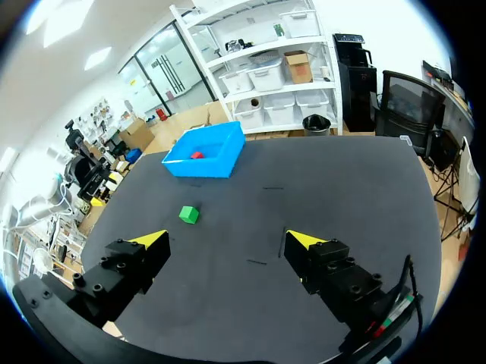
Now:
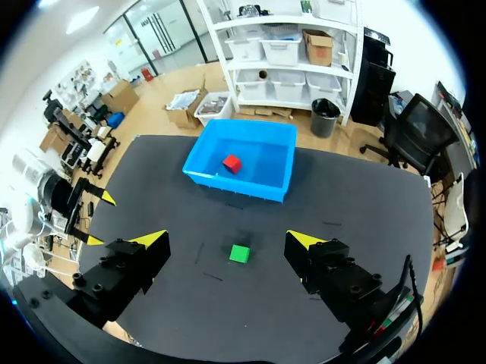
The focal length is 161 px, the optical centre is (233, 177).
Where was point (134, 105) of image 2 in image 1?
[149, 142]
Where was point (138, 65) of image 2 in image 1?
[153, 106]
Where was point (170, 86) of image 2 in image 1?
[181, 124]
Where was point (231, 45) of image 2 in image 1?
[224, 80]
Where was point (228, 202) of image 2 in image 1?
[193, 184]
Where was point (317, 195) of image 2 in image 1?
[260, 168]
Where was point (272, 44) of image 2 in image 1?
[255, 72]
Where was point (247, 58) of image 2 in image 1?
[239, 90]
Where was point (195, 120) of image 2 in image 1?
hidden
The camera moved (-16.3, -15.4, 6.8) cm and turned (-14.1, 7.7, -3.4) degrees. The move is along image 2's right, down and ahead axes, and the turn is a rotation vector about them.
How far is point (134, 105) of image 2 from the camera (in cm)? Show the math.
In image 1: (149, 142)
Lens distortion: too large to triangulate
Estimated depth ≈ 256.0 cm
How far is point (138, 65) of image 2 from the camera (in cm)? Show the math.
In image 1: (153, 106)
Lens distortion: too large to triangulate
Estimated depth ≈ 272.3 cm
